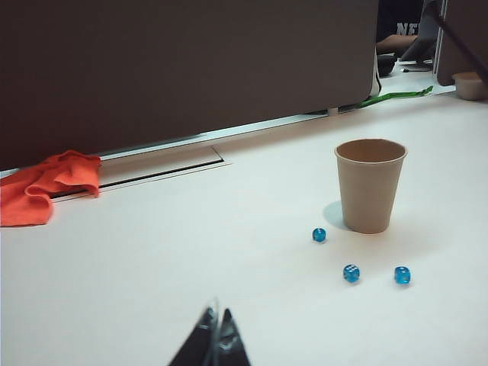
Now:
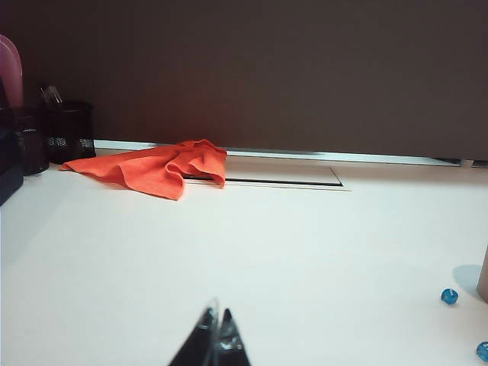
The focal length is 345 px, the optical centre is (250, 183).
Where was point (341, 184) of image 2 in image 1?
[222, 159]
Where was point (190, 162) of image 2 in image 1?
[55, 179]
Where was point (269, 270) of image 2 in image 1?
[151, 265]
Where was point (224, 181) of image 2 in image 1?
[98, 188]
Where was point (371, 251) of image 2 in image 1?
[251, 215]
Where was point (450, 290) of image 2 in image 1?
[318, 229]
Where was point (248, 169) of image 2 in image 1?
[126, 170]
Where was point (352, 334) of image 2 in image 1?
[234, 298]
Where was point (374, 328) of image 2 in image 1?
[255, 285]
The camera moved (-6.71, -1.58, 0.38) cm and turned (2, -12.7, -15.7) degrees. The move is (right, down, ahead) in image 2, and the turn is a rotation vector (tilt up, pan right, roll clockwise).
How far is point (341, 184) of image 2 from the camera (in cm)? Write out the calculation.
Match in image 1: (222, 159)
Lens distortion: small
With the camera's turn undone = (222, 159) rotated by (-2, 12.7, 15.7) degrees = (304, 175)
Shift in x = 304 − 341 = -37 px
Pixels from centre = 304 − 250 = 54 px
Depth = (focal length × move right − pixels from centre × move ahead) / shift = (345 × (-6.71) − 54 × 0.38) / (-37) = (-2314.95 − 20.52) / (-37) = -2335.47 / (-37) = 63.1 cm
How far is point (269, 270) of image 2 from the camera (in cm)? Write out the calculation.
Match in image 1: (151, 265)
Lens distortion: small
With the camera's turn undone = (151, 265) rotated by (-2, 12.7, 15.7) degrees = (210, 255)
Shift in x = 210 − 269 = -59 px
Pixels from centre = 210 − 250 = -40 px
Depth = (focal length × move right − pixels from centre × move ahead) / shift = (345 × (-6.71) − (-40) × 0.38) / (-59) = (-2314.95 − (-15.2)) / (-59) = -2299.75 / (-59) = 39.0 cm
